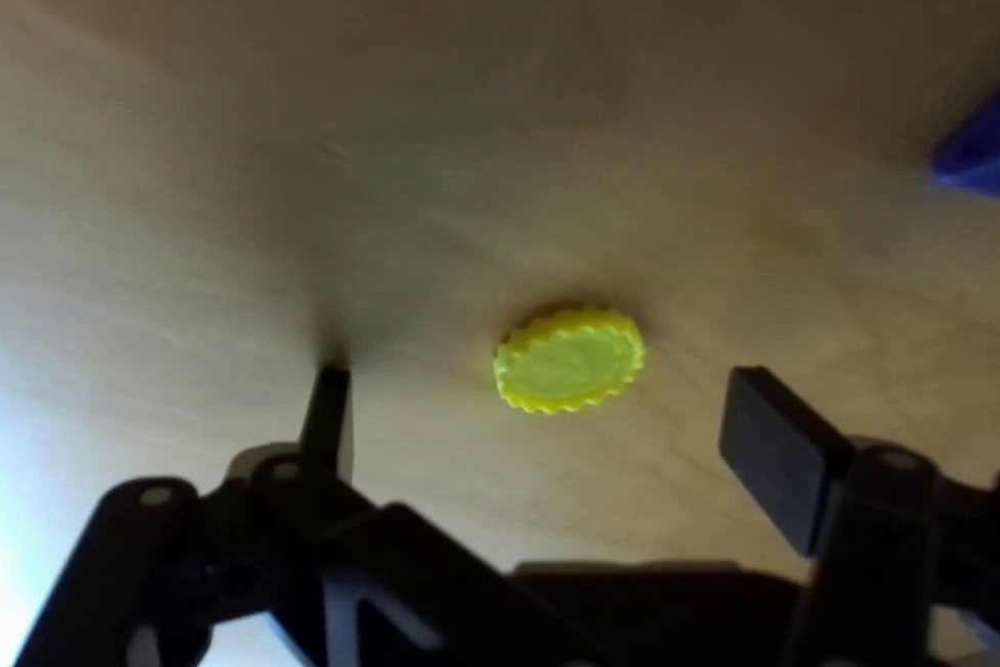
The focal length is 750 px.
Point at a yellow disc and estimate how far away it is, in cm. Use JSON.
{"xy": [570, 361], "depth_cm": 15.0}
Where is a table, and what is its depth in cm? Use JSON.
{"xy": [104, 239], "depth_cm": 11.8}
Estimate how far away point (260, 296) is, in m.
0.134
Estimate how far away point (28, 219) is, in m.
0.114
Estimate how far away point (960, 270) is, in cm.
15.6
